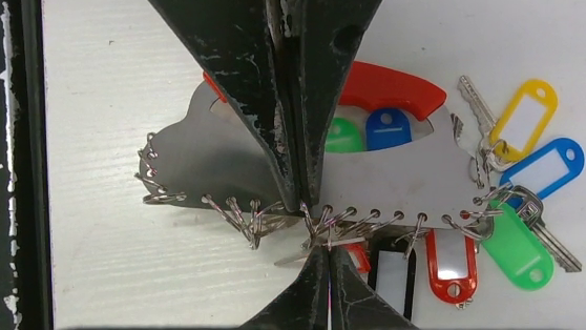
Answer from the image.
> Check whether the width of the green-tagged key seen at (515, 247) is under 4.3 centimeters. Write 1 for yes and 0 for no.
1
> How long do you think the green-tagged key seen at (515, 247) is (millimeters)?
37
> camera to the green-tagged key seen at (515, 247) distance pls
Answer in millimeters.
197
